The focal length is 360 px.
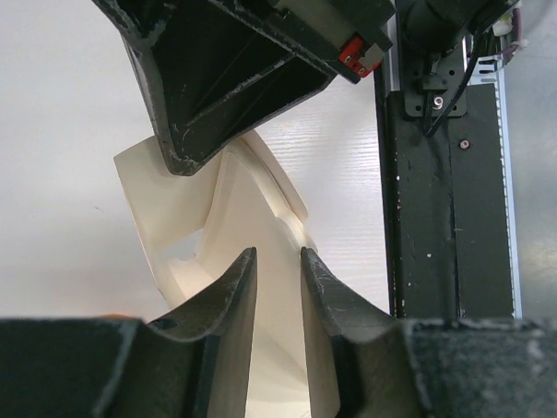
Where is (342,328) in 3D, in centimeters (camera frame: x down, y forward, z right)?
(2.3, 7.0, 1.3)

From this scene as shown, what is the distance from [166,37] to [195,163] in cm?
6.6

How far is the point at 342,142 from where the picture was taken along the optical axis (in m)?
0.400

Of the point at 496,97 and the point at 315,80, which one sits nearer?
the point at 315,80

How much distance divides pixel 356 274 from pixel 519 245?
182mm

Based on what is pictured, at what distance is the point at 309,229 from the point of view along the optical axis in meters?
0.391

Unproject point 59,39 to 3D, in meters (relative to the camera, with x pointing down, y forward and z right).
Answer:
(-0.193, 0.410, -0.249)

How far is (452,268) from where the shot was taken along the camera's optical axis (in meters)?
0.383

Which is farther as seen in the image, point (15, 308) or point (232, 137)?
point (15, 308)

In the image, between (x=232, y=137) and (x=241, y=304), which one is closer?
(x=241, y=304)

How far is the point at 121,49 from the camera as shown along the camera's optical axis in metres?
0.408

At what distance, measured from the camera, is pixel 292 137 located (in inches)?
15.74

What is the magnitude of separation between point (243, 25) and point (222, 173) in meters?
0.086

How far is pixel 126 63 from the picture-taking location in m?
0.407

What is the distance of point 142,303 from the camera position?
38.5 cm

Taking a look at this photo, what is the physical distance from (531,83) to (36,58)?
0.562 metres

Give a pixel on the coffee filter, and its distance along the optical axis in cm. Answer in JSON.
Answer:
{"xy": [253, 200], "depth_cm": 17.2}

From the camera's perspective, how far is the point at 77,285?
0.387 meters
